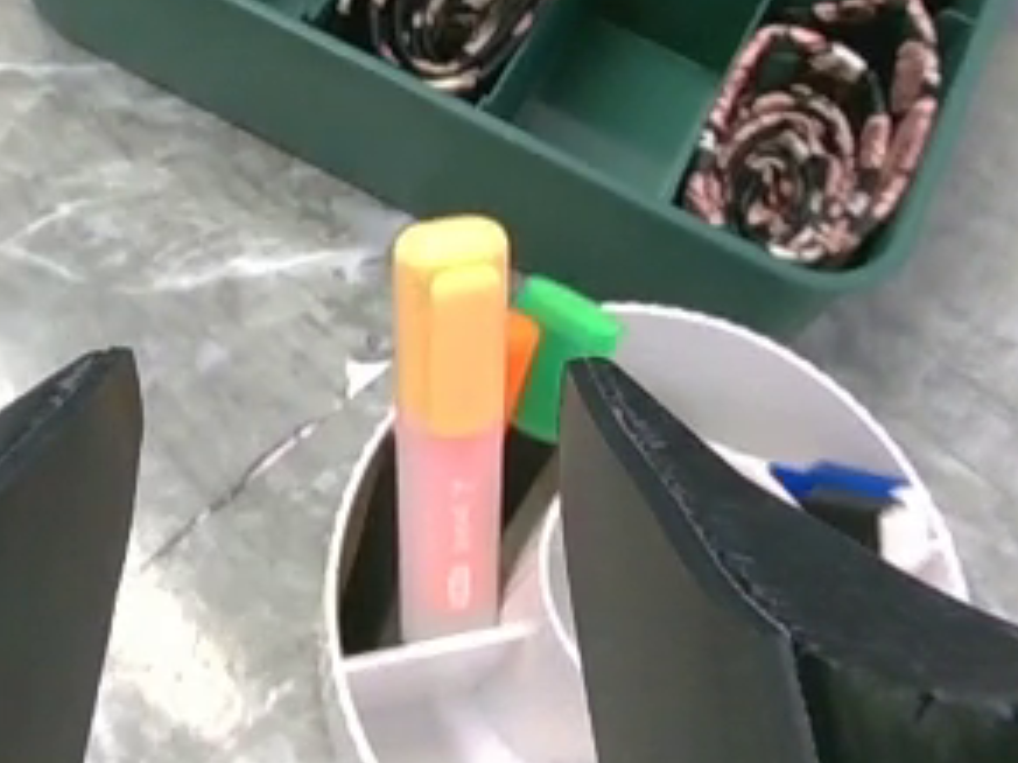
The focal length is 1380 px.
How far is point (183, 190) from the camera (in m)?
0.46
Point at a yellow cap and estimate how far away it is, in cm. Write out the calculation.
Position in the image: (453, 260)
Endpoints: (397, 327), (505, 327)
Span in pixels = 505 - 397 = 108 px
Real span ≈ 2.2 cm
Distance from the camera = focal length · real span / span in pixels = 1380 · 2.2 / 108 = 28.1 cm
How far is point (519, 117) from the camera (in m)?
0.48
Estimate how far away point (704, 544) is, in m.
0.09
